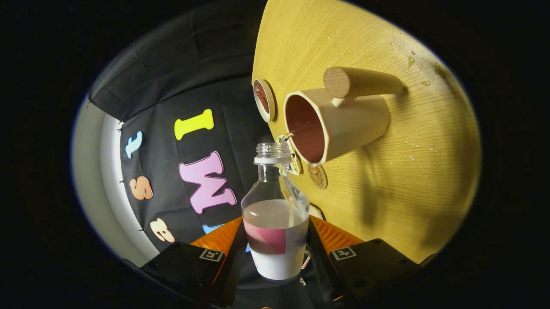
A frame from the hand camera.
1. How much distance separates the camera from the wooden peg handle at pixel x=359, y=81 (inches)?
approx. 2.5 inches
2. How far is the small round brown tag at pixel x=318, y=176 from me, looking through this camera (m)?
approx. 0.367 metres
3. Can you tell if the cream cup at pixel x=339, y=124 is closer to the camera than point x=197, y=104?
yes
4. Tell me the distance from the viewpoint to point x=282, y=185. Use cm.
approx. 11.4 centimetres
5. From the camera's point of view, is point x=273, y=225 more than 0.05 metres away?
yes
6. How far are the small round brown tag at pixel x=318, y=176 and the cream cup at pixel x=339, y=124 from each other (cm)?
approx. 27.8 centimetres
